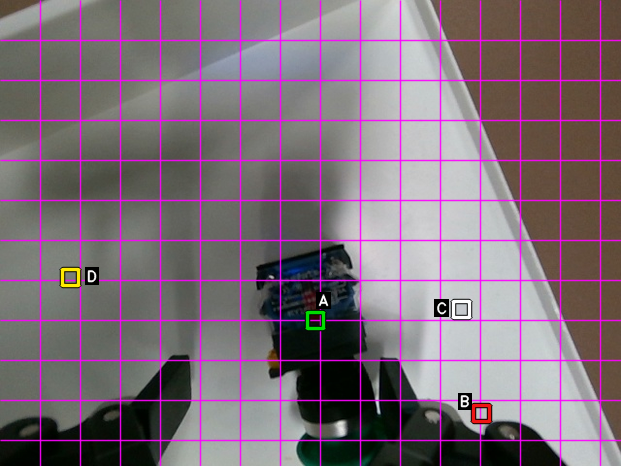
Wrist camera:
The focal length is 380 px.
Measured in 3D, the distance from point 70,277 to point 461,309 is 17.0 cm.
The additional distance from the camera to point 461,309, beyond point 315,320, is 2.9 cm.
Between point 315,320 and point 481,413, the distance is 9.3 cm.
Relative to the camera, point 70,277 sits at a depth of 16.1 cm.
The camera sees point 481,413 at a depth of 16.4 cm.
